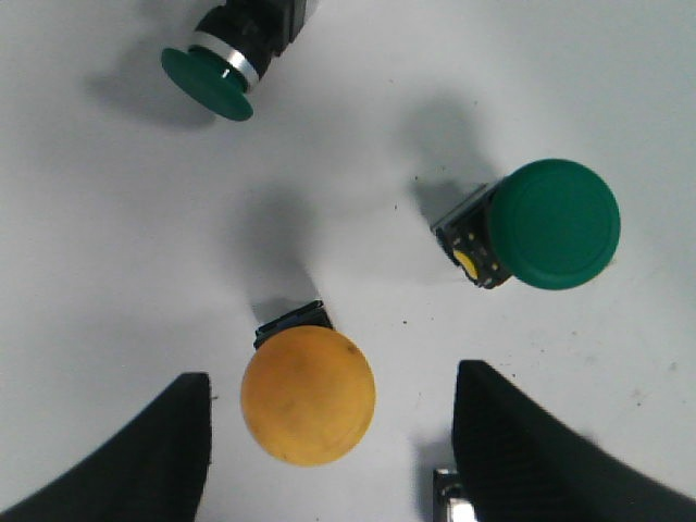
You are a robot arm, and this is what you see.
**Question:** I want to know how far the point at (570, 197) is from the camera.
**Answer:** 16.0 cm.

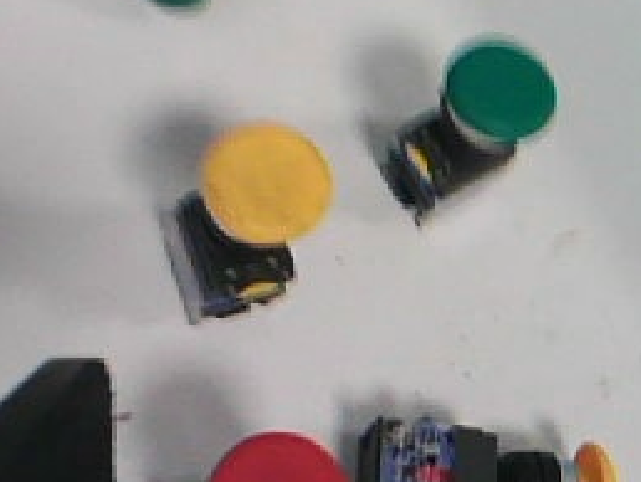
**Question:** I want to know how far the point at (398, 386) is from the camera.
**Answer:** 41.3 cm.

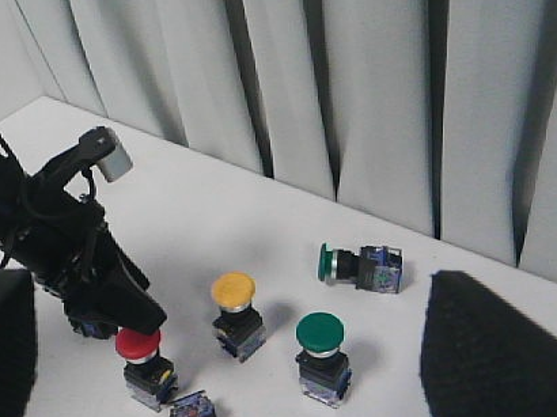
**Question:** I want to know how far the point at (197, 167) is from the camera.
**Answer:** 84.1 cm.

